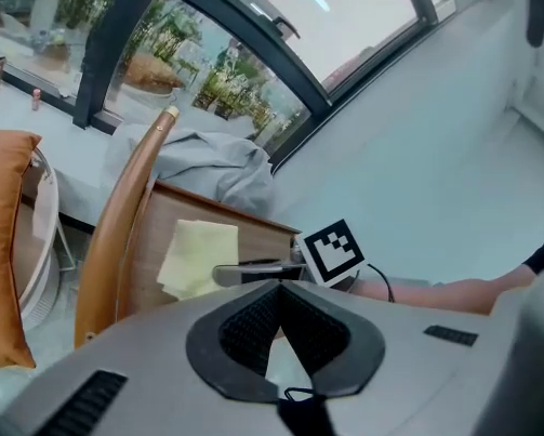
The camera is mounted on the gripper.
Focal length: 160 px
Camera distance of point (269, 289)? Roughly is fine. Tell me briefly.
Roughly 99 millimeters.
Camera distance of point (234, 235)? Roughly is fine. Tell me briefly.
Roughly 236 millimeters.
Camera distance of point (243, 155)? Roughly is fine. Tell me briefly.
Roughly 647 millimeters.
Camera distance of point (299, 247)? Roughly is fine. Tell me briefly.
Roughly 169 millimeters.
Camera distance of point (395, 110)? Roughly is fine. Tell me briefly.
Roughly 434 millimeters.
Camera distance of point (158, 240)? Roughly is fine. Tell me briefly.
Roughly 240 millimeters.
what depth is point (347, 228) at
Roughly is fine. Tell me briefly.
Somewhere near 168 millimeters.
